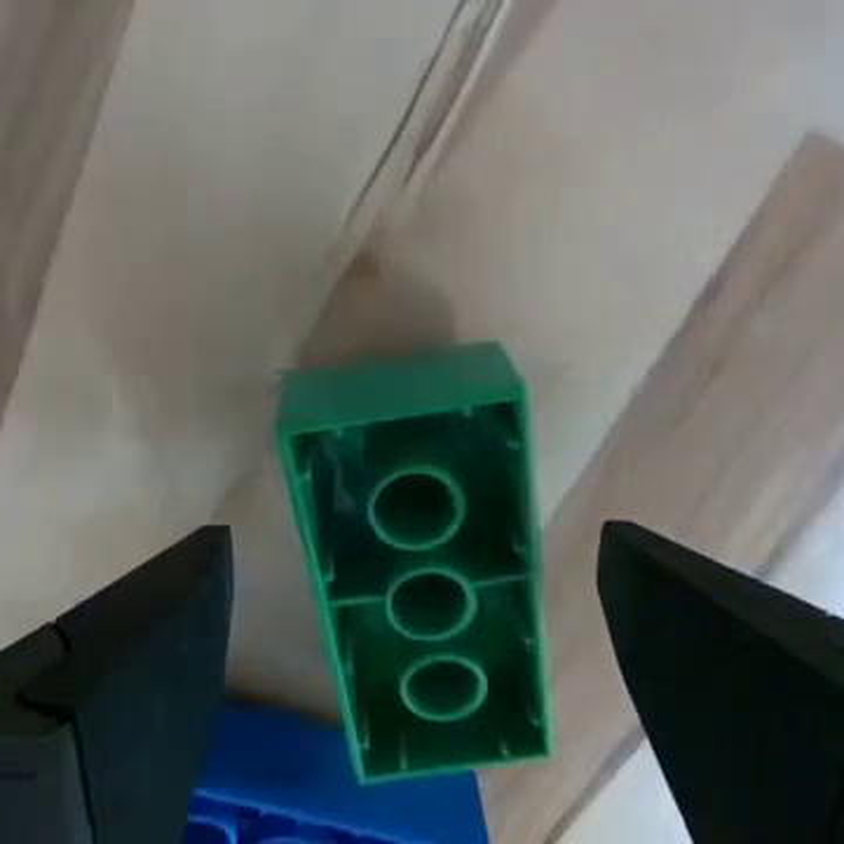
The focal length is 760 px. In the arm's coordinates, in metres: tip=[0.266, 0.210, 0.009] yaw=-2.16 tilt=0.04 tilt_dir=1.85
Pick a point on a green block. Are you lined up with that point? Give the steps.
Green block: pixel (402, 432)
Where the gripper would land: (426, 553)
Offset right in the picture ≈ -0.004 m
Offset up in the picture ≈ 0.019 m
Picture right, in the arm's axes = (cos(yaw), sin(yaw)) = (cos(-2.16), sin(-2.16)) = (-0.556, -0.831)
Picture up, in the arm's axes = (-sin(yaw), cos(yaw)) = (0.831, -0.556)
Move = offset right * picture right + offset up * picture up = -0.004 * (-0.556, -0.831) + 0.019 * (0.831, -0.556) = (0.018, -0.007) m
Target = tip + move = (0.266, 0.210) + (0.018, -0.007) = (0.284, 0.203) m
Length of the move = sqrt(0.018^2 + (-0.007)^2) = 0.019 m
Lined up (within 0.02 m)? 0.019 < 0.02, so yes
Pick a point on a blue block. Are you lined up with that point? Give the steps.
Blue block: pixel (282, 795)
Where the gripper would land: (426, 553)
Offset right in the picture ≈ -0.021 m
Offset up in the picture ≈ -0.046 m
Picture right, in the arm's axes = (cos(yaw), sin(yaw)) = (cos(-2.16), sin(-2.16)) = (-0.556, -0.831)
Picture up, in the arm's axes = (-sin(yaw), cos(yaw)) = (0.831, -0.556)
Move = offset right * picture right + offset up * picture up = -0.021 * (-0.556, -0.831) + (-0.046) * (0.831, -0.556) = (-0.027, 0.043) m
Target = tip + move = (0.266, 0.210) + (-0.027, 0.043) = (0.239, 0.253) m
Length of the move = sqrt((-0.027)^2 + 0.043^2) = 0.051 m
Lined up (within 0.02 m)? 0.051 >= 0.02, so no
